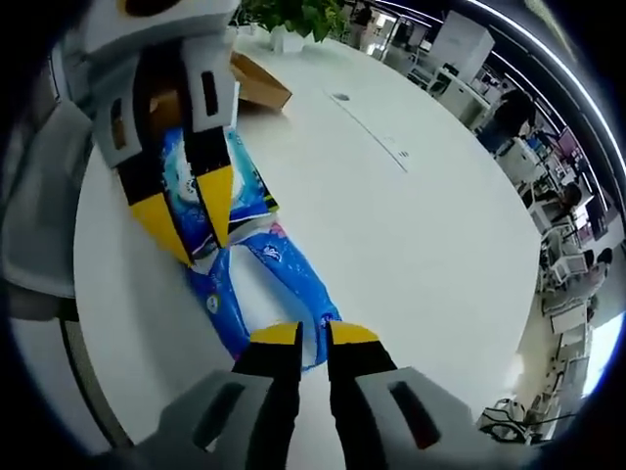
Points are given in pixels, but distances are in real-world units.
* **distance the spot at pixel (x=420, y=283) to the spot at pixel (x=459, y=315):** 89 mm
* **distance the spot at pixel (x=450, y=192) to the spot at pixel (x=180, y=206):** 438 mm
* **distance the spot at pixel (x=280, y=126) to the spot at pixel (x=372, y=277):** 275 mm
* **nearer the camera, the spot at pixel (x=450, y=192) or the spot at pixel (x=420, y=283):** the spot at pixel (x=420, y=283)
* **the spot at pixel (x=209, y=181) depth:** 95 mm
